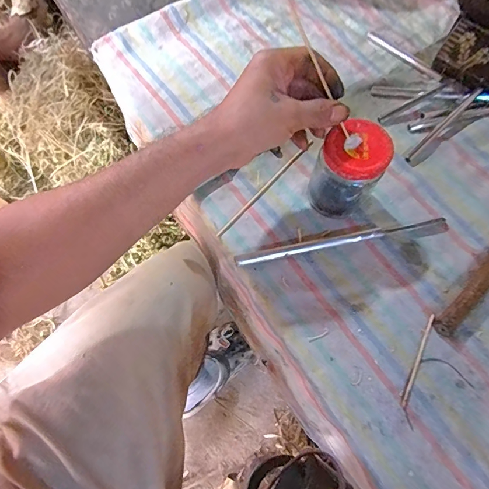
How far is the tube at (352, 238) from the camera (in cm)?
41.6
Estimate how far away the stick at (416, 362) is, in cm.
37.6
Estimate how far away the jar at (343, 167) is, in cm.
40.0
